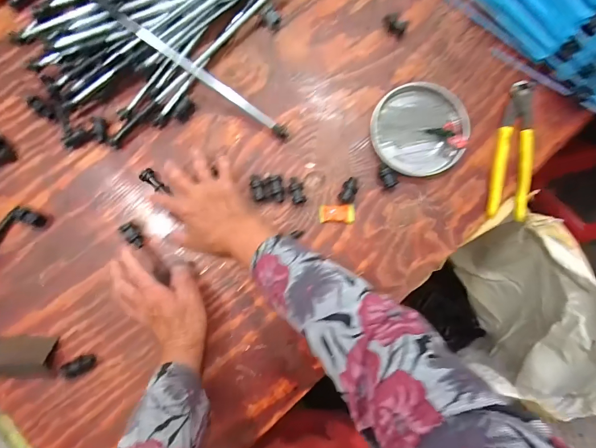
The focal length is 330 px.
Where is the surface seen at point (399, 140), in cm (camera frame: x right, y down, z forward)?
(15.1, -12.4, 49.1)

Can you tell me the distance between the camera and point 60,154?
0.48m

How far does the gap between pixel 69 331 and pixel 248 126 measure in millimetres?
377

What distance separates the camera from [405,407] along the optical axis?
200 mm

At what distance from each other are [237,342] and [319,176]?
0.859ft

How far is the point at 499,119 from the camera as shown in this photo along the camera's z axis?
1.603 feet

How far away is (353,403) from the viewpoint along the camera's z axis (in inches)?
9.91

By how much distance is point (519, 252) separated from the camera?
0.69 metres

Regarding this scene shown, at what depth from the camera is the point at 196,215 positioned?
41.3 centimetres

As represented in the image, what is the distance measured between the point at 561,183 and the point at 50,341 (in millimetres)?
1451

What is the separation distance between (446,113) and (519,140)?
114mm

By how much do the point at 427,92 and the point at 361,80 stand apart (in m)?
0.10

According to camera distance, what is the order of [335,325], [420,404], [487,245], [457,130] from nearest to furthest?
[420,404] → [335,325] → [457,130] → [487,245]

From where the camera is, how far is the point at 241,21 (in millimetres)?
491

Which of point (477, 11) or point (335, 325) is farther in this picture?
point (477, 11)

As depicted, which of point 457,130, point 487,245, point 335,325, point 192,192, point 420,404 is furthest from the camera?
point 487,245

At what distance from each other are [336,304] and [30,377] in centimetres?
45.1

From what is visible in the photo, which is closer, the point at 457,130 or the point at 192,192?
the point at 192,192

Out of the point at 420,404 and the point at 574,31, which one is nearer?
the point at 420,404

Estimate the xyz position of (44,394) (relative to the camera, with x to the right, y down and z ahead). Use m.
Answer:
(-0.336, 0.226, 0.443)

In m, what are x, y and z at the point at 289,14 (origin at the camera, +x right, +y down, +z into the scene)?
(-0.013, -0.317, 0.503)

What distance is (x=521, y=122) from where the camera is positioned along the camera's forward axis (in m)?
0.49

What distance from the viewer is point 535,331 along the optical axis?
662 mm
